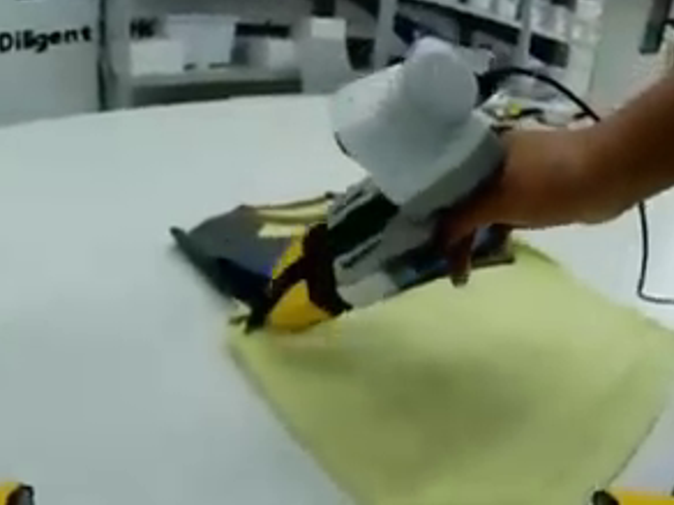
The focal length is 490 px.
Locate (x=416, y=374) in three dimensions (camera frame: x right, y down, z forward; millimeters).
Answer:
(54, 82, 320)

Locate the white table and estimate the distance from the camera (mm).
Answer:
[79,418], 244 mm

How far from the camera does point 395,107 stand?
224 mm

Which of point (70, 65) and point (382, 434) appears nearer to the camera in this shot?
point (382, 434)

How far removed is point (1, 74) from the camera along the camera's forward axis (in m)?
1.989

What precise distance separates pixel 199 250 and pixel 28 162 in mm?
454

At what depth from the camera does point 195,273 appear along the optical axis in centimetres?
40.7

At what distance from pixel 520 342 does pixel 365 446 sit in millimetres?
172

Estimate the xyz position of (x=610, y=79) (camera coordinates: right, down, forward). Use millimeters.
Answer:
(3291, -2109, 4982)

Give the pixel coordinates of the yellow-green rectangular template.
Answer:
(460, 395)

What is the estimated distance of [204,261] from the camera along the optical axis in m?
0.409

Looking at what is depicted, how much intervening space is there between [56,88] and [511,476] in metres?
2.733

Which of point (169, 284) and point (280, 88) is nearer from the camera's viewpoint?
point (169, 284)

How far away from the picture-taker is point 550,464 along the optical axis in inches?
9.91

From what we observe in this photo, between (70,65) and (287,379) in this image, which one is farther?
(70,65)

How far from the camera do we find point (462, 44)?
387.1 centimetres

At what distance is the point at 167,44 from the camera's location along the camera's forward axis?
78.85 inches

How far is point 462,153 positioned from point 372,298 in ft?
0.339

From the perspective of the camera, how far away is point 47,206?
509 millimetres
